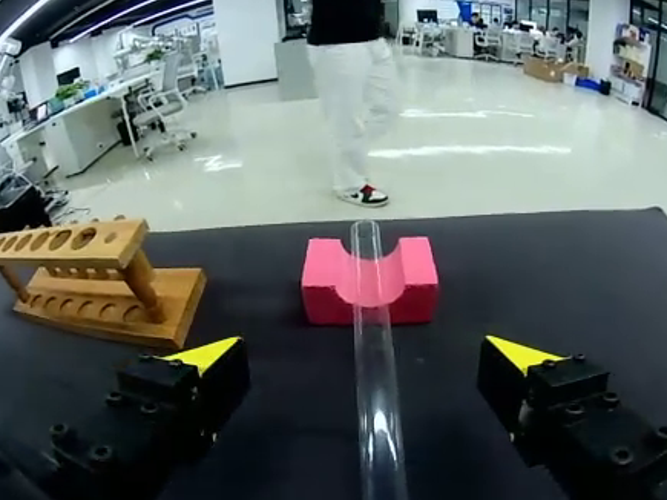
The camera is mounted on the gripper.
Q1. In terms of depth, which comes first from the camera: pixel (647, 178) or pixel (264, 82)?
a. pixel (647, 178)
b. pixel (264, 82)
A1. a

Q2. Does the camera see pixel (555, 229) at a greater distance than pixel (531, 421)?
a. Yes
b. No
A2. a

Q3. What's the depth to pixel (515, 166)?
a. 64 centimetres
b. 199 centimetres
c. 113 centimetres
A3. b

